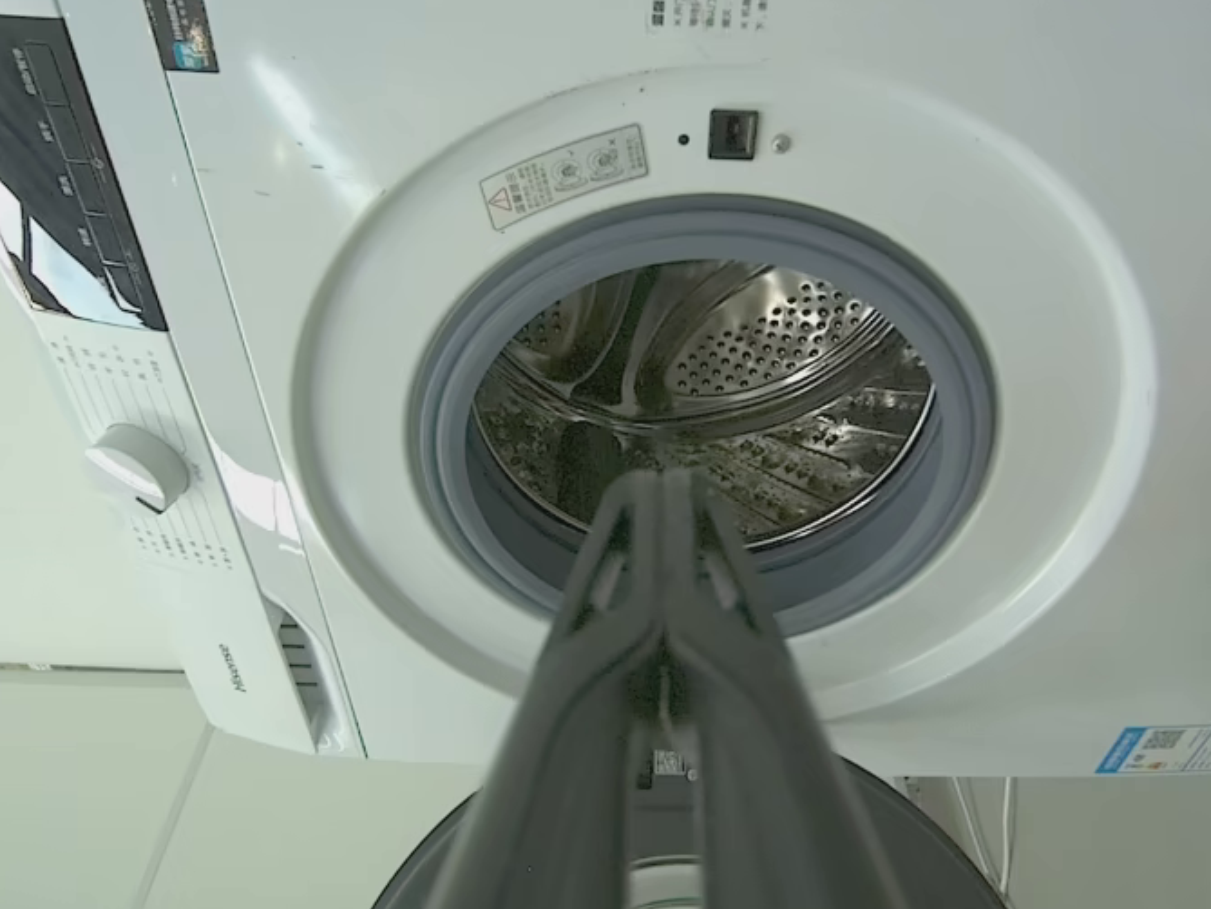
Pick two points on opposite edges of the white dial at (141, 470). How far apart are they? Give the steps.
Actual span ~ 5.5 cm
Edges: (104, 433), (173, 502)
Span in pixels = sqrt((173 - 104)**2 + (502 - 433)**2) = 98 px
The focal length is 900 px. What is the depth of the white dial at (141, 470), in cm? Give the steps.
Depth = focal length * actual span / span in pixels = 900 * 5.5 / 98 = 50.5 cm
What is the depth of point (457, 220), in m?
0.436
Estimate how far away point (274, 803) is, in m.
1.374
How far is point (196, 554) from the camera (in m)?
0.594
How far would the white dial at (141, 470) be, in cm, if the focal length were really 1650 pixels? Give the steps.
Depth = focal length * actual span / span in pixels = 1650 * 5.5 / 98 = 92.6 cm
